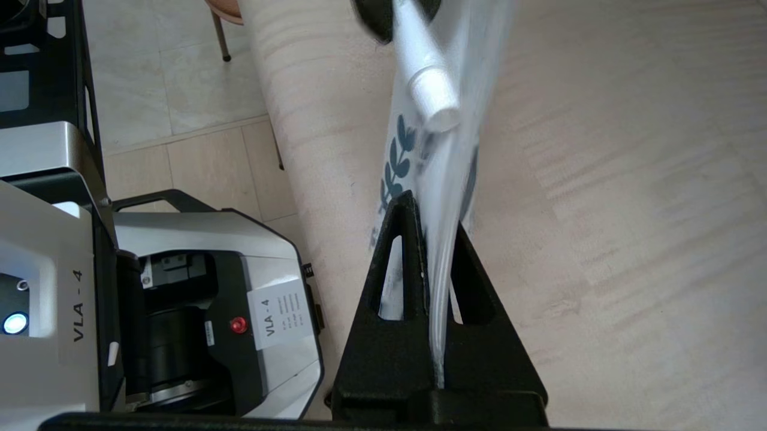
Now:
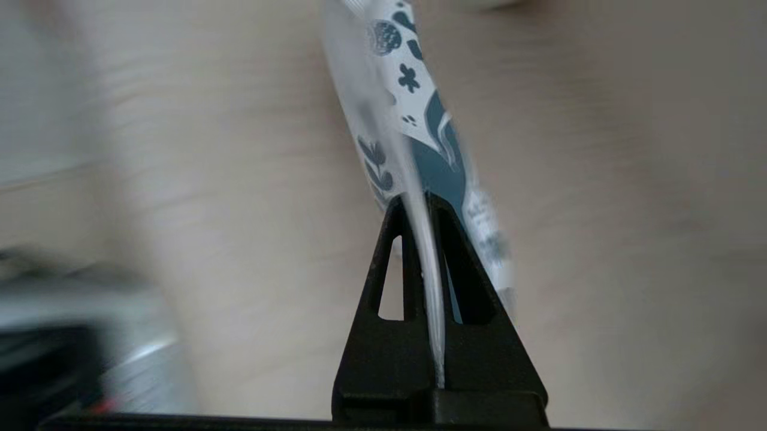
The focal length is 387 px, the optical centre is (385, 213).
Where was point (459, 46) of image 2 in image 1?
out of view
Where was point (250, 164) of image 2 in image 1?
[383, 104]
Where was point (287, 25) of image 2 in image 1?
out of view
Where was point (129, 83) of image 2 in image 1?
[281, 32]
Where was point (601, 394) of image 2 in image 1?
[741, 356]
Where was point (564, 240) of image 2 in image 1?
[708, 194]
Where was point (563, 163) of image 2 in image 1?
[716, 110]
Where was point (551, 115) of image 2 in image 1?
[705, 57]
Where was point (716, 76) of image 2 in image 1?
out of view
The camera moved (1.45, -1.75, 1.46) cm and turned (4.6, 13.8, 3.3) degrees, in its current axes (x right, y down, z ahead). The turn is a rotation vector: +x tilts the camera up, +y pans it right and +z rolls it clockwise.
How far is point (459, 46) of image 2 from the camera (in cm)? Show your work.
Match in image 1: out of view, so can't triangulate
Depth ≈ 30.0 cm
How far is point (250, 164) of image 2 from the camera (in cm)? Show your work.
Match in image 1: (383, 104)
Lens distortion: small
Without the rotation = (383, 104) rotated by (-4.6, -13.8, -3.3) degrees = (283, 137)
Disparity in x = 283 - 250 = 33 px
Pixels from centre = 283 - 385 = -102 px
Depth = (focal length · move right - pixels from centre · move ahead) / disparity = (387 · 1.45 - (-102) · 1.46) / 33 = (561.15 - (-148.92)) / 33 = 710.07 / 33 = 21.5 cm
